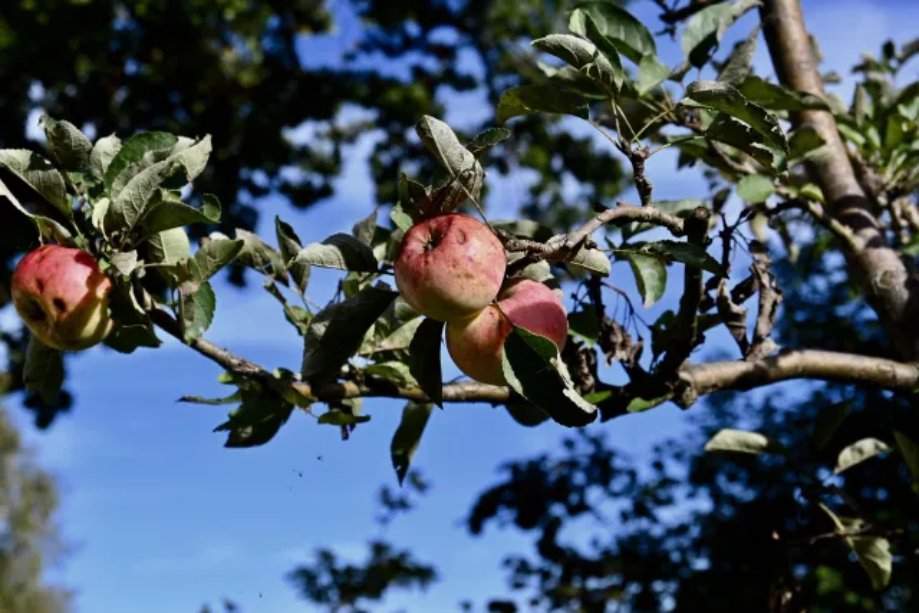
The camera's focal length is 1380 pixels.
> Would you say the green leaf located at (152,184) lies more than 1700 mm from where the camera is?
[a] Yes
[b] No
b
> How far is the ripe apple located at (496,329) from where the picture was taken?
[a] 1208 mm
[b] 778 mm
b
> Please compute the straight-line distance between the ripe apple located at (496,329) and the tree branch located at (328,386).
[a] 29 mm
[b] 88 mm
[c] 155 mm
[d] 50 mm
c
> Between the surface at (50,272) and the leaf with holes located at (543,378), how far is it?
[a] 146 mm
[b] 310 mm
[c] 656 mm
b
> How far away from the viewer does the tree branch located at (328,386) sit?
[a] 413 mm
[b] 192 mm
[c] 90 mm
[d] 885 mm
d
> Please tell me the depth of the leaf with holes located at (543,378) as seen from the camera.
[a] 298 mm
[b] 472 mm
[c] 749 mm
[d] 188 mm
c
> Please report the distance between the lens and the thick branch located at (496,396).
[a] 925 mm
[b] 1777 mm
a
